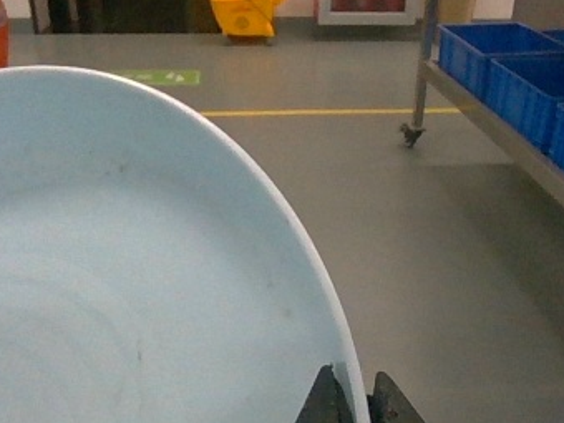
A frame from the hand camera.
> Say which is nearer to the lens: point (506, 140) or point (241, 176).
It's point (241, 176).
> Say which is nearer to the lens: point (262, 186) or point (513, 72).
It's point (262, 186).
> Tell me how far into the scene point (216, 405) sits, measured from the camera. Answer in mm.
The depth is 113 millimeters.
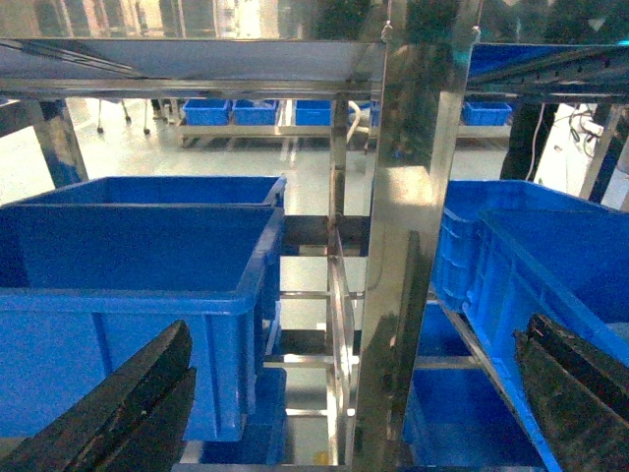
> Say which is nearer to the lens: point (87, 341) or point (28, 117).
It's point (87, 341).
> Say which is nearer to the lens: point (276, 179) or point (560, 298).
It's point (560, 298).
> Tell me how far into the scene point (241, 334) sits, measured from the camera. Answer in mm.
The depth is 371 millimeters.
